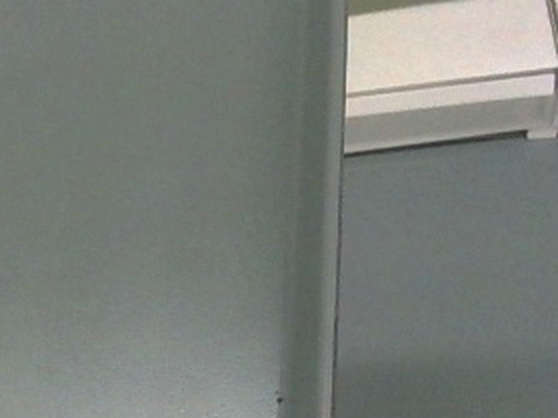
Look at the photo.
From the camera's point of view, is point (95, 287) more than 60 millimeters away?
Yes
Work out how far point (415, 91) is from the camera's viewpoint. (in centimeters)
It's roughly 108.5 centimeters from the lens.
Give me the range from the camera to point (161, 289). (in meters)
Somewhere near 0.120 meters.
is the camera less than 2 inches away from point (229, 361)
No
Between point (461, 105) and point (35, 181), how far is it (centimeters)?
approx 99.5 centimeters
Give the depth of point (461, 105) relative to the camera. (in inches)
Around 42.7 inches.
